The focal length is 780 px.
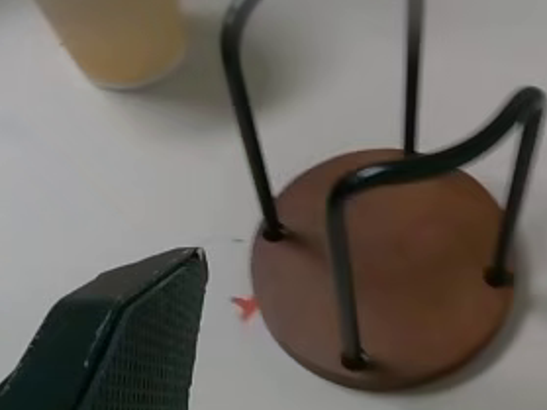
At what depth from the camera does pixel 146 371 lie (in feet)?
0.267

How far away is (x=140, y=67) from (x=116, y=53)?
0.043 ft

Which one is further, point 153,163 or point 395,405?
point 153,163

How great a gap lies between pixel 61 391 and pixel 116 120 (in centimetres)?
29.7

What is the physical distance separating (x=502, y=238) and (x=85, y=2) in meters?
0.192

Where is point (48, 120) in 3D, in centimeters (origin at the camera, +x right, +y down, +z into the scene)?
(-9.9, -3.8, 36.2)

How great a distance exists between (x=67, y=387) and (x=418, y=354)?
21.9 centimetres

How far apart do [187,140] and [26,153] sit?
70mm

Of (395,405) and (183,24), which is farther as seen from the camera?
(183,24)

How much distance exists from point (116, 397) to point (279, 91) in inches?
11.16

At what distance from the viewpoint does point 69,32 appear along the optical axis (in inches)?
13.51

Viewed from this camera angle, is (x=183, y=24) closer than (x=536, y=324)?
No

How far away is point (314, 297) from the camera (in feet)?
0.950

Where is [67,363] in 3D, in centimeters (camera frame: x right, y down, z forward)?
(-1.8, 1.4, 7.2)

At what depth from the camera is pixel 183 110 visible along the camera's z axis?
355 mm

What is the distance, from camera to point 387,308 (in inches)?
11.21

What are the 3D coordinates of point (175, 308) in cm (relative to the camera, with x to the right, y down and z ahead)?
(-1.1, 1.2, 9.2)

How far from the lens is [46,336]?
7.6cm

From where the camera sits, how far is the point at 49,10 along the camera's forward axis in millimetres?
333

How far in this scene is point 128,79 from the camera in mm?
363

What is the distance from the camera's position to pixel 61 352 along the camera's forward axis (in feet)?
0.242
